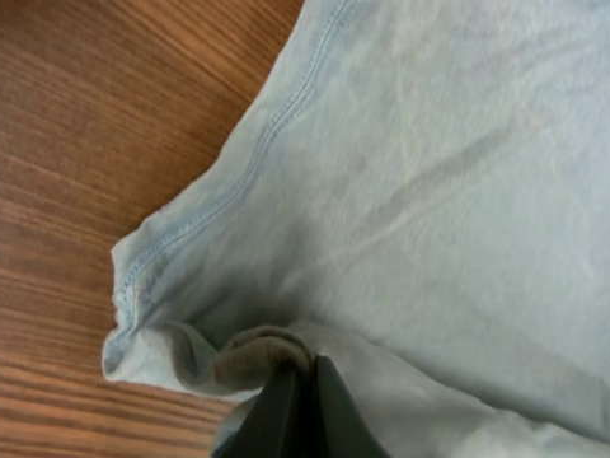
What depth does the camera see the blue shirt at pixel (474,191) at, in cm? That's 23.2 cm.
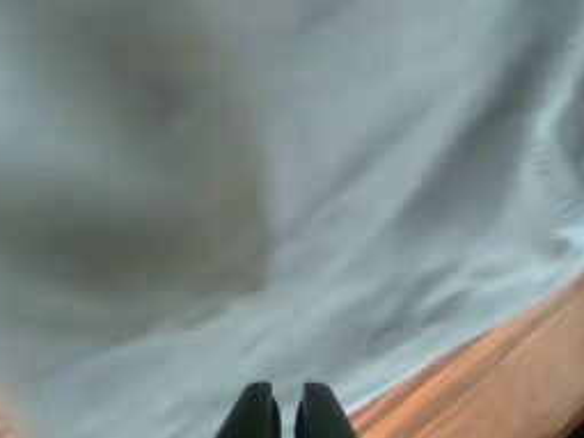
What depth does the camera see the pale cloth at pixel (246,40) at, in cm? That's 12.7 cm.
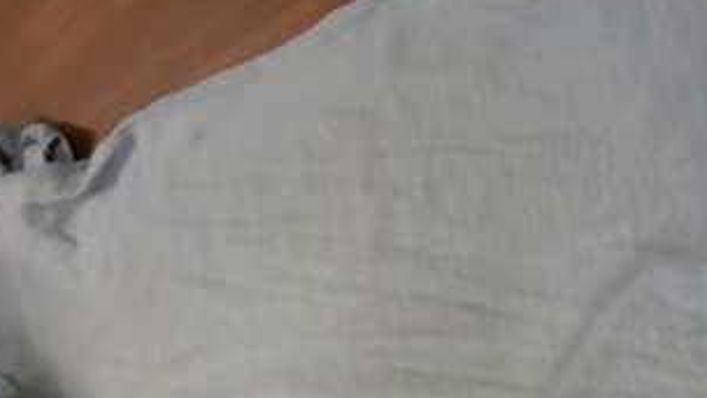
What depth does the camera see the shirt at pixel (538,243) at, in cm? That's 25.9 cm.
